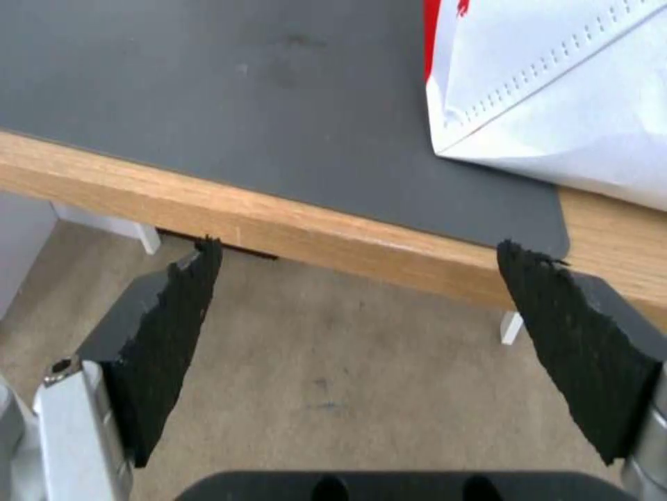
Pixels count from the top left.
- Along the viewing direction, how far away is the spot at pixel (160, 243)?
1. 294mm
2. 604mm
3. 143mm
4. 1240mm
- 4.
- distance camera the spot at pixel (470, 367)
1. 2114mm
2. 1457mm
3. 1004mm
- 3.
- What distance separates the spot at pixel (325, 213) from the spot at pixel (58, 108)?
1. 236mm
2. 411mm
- 1.
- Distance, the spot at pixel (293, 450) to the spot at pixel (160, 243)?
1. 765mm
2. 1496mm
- 1.
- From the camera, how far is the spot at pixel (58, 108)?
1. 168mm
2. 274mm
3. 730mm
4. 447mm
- 2.
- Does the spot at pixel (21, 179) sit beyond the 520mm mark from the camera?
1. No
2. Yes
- 1.
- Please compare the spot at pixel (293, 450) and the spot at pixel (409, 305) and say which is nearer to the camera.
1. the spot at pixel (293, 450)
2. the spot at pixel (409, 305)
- 1.
